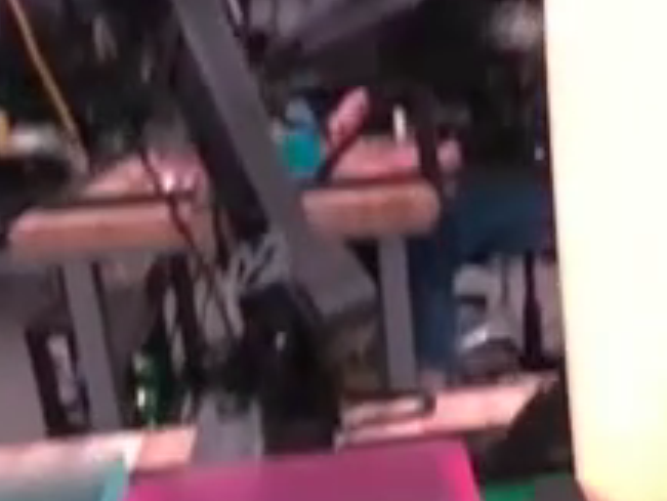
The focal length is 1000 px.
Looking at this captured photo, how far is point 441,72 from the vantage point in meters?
0.426

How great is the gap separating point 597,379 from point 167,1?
586mm

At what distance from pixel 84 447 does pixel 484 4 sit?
0.525m

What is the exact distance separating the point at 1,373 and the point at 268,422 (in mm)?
3235

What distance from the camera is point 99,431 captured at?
2041 mm

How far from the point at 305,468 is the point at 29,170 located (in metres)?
3.886

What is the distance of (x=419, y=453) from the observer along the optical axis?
56.3 cm

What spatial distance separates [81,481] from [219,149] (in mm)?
217

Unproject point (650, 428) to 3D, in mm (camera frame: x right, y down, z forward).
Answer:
(30, 17, 91)

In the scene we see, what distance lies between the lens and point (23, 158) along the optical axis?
13.653ft

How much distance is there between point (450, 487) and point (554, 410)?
130 millimetres

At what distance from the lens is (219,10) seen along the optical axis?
644 mm

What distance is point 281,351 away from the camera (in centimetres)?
64.1

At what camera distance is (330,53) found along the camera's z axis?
0.410 m

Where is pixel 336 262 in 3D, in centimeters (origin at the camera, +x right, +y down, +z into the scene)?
(0.4, 0.9, 63.9)

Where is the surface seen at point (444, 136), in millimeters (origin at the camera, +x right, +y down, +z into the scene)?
(50, -50, 451)

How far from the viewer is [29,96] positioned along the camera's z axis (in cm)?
418.2

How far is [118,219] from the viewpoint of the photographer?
76.80 inches
